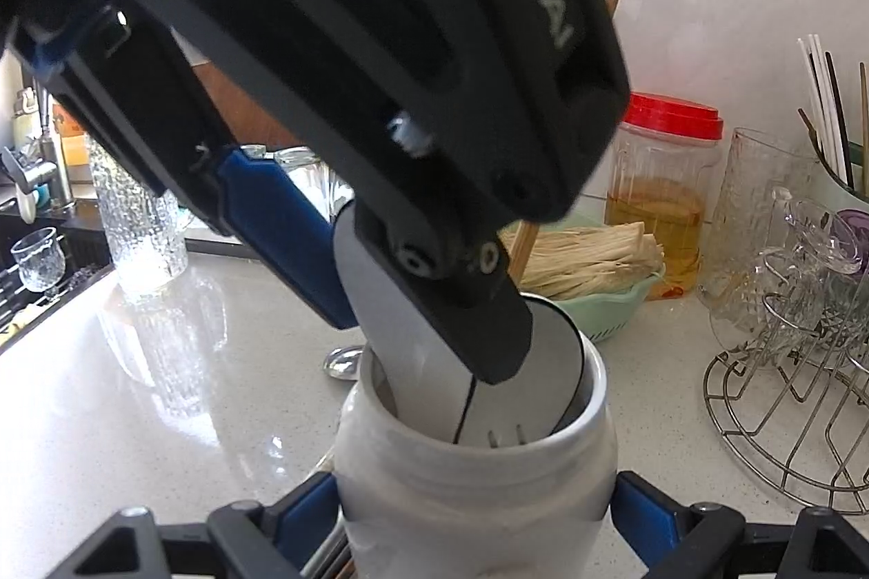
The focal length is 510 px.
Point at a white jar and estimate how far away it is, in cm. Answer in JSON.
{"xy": [454, 531], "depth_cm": 9.4}
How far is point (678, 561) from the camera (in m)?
0.07
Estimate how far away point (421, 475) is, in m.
0.09
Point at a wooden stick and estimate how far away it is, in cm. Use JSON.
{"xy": [864, 189], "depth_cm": 32.6}
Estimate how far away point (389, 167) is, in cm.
6.3
